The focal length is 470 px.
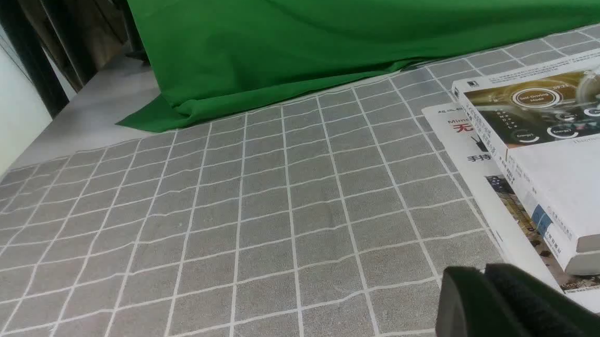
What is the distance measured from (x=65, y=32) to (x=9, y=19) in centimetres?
11.4

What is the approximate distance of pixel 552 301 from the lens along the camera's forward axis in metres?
0.094

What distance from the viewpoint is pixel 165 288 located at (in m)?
0.368

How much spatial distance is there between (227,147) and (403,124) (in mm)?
200

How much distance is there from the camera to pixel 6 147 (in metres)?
0.839

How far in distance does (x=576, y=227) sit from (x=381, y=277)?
0.121m

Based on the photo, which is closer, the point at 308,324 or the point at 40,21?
the point at 308,324

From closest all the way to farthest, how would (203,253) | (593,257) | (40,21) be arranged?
(593,257) → (203,253) → (40,21)

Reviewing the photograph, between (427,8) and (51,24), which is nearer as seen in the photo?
(427,8)

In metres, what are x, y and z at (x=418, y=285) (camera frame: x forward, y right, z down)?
(0.305, 0.077, 0.076)

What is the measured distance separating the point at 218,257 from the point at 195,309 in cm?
5.3

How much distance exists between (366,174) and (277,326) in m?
0.175

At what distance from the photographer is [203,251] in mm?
395

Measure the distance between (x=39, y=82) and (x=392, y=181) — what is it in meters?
0.784

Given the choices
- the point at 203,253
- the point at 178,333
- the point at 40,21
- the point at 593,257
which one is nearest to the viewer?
the point at 593,257

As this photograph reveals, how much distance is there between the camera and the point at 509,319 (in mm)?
91

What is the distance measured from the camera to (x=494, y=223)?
13.19 inches

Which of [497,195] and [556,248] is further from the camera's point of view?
[497,195]

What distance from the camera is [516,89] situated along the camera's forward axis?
41.2 centimetres

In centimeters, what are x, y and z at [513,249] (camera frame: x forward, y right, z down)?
(31.1, 14.1, 5.4)

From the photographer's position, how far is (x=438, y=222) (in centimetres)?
35.1

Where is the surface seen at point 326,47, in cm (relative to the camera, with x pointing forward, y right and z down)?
(61.8, 3.4, -15.7)

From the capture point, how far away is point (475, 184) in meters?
0.376
